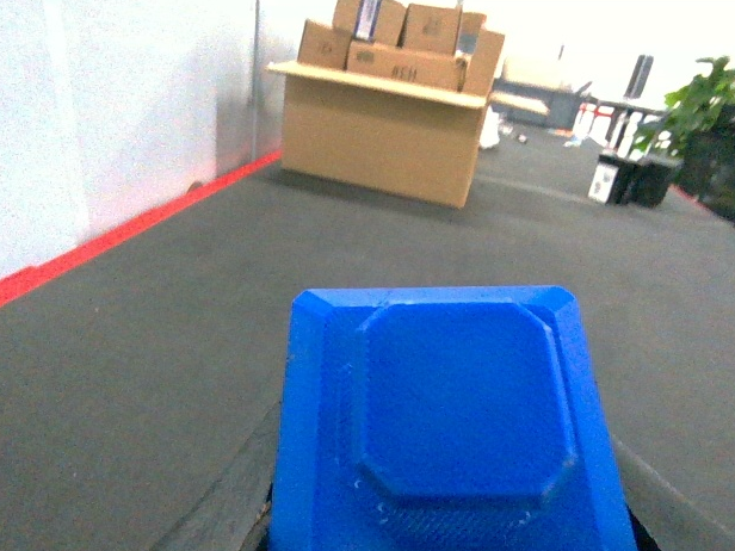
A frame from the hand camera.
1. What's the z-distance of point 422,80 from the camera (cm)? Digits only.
106.6
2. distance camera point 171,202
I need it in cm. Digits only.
94.4
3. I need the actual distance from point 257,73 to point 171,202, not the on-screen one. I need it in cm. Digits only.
42.9
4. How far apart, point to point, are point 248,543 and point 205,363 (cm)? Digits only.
48.9
